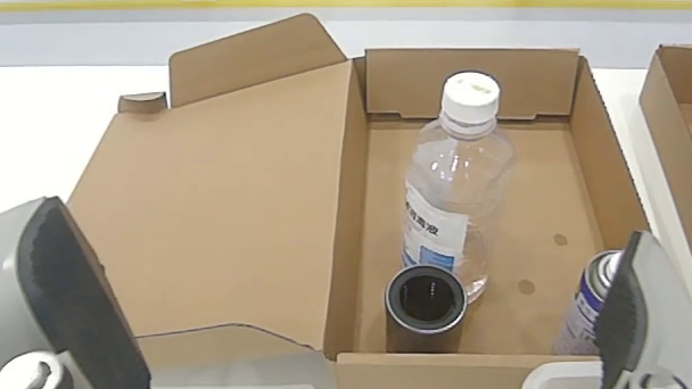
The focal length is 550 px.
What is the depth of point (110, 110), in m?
0.60
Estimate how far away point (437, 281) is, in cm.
34.8
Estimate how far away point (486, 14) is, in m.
2.22
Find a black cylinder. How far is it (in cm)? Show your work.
Pixel: (423, 307)
Endpoints: (426, 265), (426, 353)
Size in pixels = 353 - 265 = 88 px
Real size: about 5.5 cm
Depth = focal length * real size / size in pixels = 550 * 5.5 / 88 = 34.4 cm
